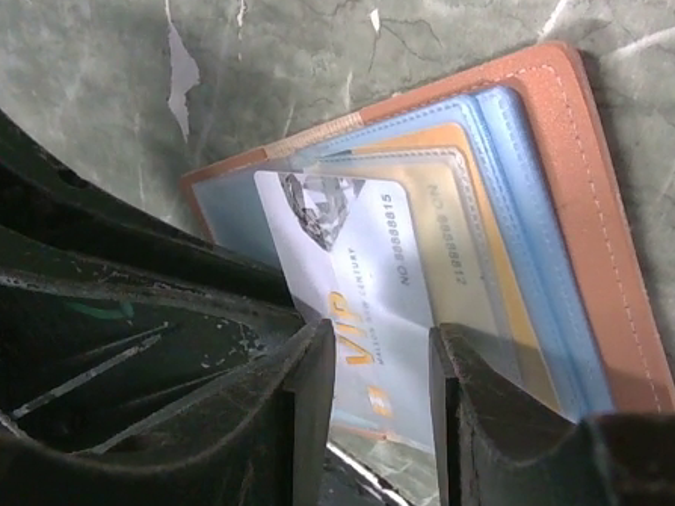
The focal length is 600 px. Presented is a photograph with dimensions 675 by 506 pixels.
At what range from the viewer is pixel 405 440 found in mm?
185

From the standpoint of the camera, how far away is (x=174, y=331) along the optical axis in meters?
0.175

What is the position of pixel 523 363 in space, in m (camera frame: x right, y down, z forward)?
(0.043, 0.026, 0.134)

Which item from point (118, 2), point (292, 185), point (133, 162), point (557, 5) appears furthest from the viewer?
point (133, 162)

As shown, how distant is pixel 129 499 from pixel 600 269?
0.094 metres

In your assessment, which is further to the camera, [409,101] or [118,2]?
[118,2]

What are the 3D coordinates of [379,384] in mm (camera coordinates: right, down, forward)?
(13, 39, 176)

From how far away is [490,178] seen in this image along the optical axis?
4.62 inches

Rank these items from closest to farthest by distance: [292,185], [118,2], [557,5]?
[557,5], [292,185], [118,2]

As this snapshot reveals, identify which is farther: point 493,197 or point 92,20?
point 92,20

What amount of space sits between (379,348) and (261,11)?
0.096 metres

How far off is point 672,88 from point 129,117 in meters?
0.200

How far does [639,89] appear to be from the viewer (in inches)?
3.90

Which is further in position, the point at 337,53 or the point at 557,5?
the point at 337,53

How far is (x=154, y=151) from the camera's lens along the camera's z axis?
0.237 meters

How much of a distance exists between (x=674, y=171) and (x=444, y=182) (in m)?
0.045

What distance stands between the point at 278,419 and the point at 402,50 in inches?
3.36

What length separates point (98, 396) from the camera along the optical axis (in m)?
0.179

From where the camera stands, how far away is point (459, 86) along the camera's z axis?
120 mm

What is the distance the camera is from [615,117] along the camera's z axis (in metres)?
0.104

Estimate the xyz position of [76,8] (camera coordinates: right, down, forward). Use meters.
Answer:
(-0.096, -0.090, 0.231)

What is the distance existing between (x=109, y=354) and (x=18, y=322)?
0.024 meters

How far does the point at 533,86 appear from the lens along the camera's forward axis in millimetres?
106
